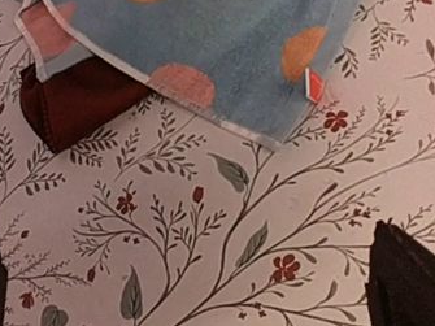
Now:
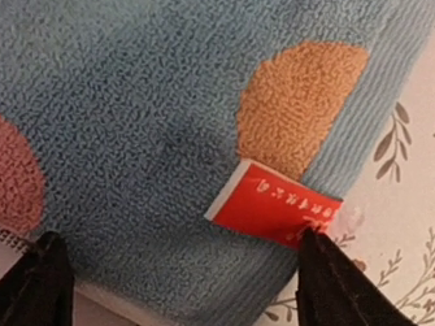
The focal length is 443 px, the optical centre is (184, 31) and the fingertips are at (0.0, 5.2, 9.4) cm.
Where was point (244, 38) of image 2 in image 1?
[281, 33]
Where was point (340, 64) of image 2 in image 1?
[315, 33]
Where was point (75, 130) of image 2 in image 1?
[225, 71]
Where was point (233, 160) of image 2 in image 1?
[280, 71]
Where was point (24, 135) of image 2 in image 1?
[207, 75]
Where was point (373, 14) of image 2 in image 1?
[325, 14]
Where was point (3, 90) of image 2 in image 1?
[199, 61]
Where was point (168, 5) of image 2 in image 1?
[254, 28]
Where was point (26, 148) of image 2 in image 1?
[208, 79]
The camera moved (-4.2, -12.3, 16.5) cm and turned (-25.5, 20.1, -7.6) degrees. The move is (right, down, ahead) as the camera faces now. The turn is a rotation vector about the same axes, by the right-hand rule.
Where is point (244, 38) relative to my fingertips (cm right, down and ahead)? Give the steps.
Match in image 1: (281, 33)
Lens distortion: small
With the camera's turn undone = (281, 33) rotated by (25.5, -20.1, 7.6) degrees = (136, -174)
Shift in y = -174 - 38 = -212 px
Pixels from centre = -174 - 31 = -205 px
Depth = (focal length · move down - pixels from centre · move ahead) / shift = (443 · (-12.3) - (-205) · 16.5) / (-212) = (-5448.9 - (-3382.5)) / (-212) = -2066.4 / (-212) = 9.7 cm
Right of the camera = (x - centre x) · depth / focal length = (244 - 184) · 9.7 / 443 = 1.3 cm
Down from the camera = (y - centre y) · depth / focal length = (38 - 31) · 9.7 / 443 = 0.2 cm
From the fingertips = (right, down, depth) - fingertips = (1.3, 0.2, 9.7) - (0.0, 5.2, 9.4) = (1.3, -5.0, 0.3) cm
Between the fingers? no
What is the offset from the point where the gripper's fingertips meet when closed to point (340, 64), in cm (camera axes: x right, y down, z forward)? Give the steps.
Match in image 1: (315, 33)
Lens distortion: small
With the camera's turn undone = (315, 33) rotated by (25.5, -20.1, 7.6) degrees = (171, -166)
Shift in y = -166 - 64 = -230 px
Pixels from centre = -166 - 31 = -197 px
Depth = (focal length · move down - pixels from centre · move ahead) / shift = (443 · (-12.3) - (-197) · 16.5) / (-230) = (-5448.9 - (-3250.5)) / (-230) = -2198.4 / (-230) = 9.6 cm
Right of the camera = (x - centre x) · depth / focal length = (340 - 184) · 9.6 / 443 = 3.4 cm
Down from the camera = (y - centre y) · depth / focal length = (64 - 31) · 9.6 / 443 = 0.7 cm
From the fingertips = (right, down, depth) - fingertips = (3.4, 0.7, 9.6) - (0.0, 5.2, 9.4) = (3.4, -4.5, 0.2) cm
Between the fingers? no
